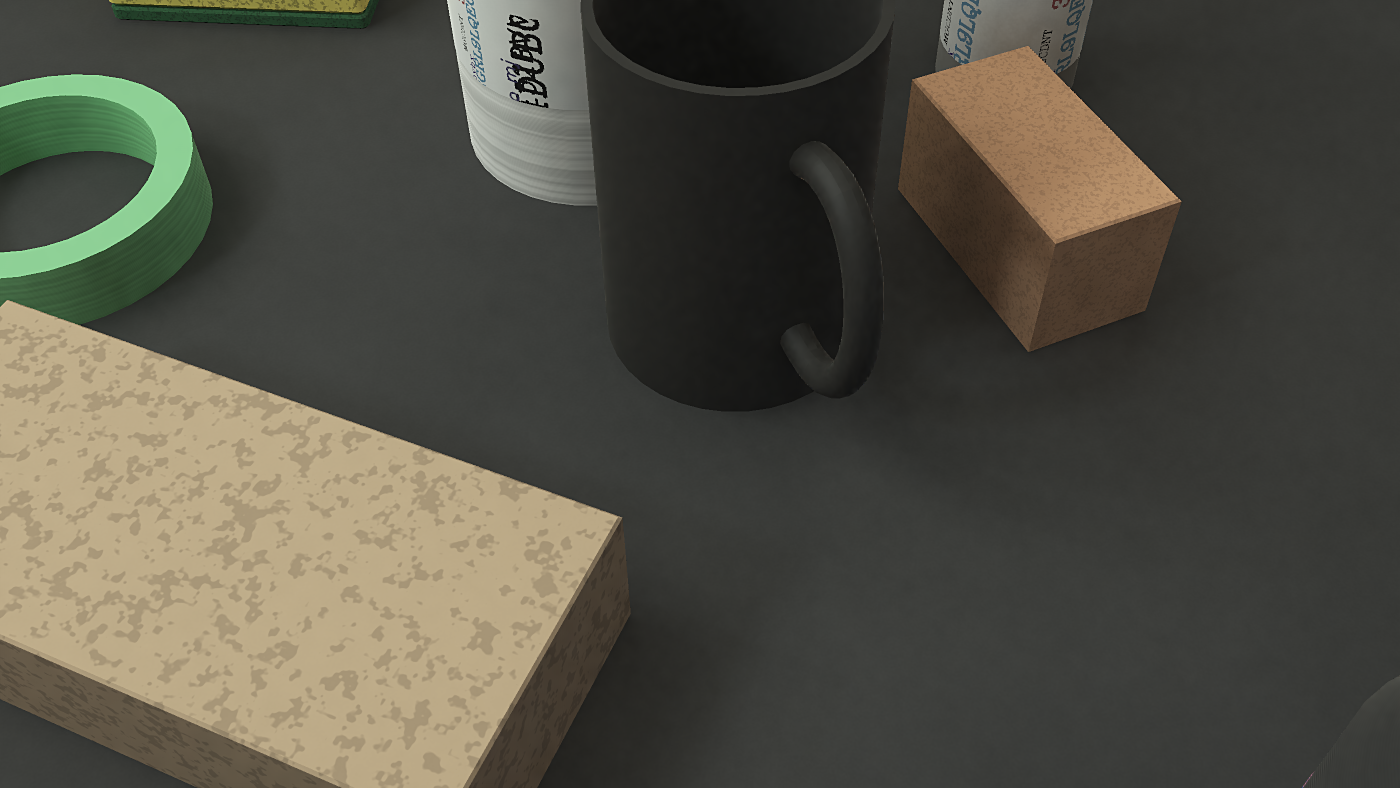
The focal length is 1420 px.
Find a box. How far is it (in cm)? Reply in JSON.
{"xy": [1034, 196], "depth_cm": 40.7}
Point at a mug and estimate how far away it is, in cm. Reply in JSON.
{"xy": [739, 192], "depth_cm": 35.2}
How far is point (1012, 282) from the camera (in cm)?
42.5
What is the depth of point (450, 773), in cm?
29.6
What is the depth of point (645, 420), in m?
0.41
